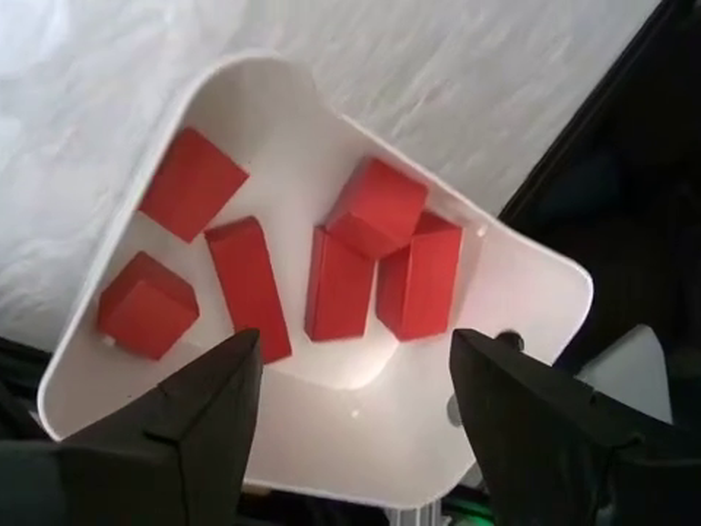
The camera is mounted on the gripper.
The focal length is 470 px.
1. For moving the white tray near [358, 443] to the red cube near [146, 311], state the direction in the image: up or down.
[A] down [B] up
B
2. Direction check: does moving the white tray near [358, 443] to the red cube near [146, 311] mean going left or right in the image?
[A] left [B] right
A
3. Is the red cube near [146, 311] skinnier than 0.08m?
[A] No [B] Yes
B
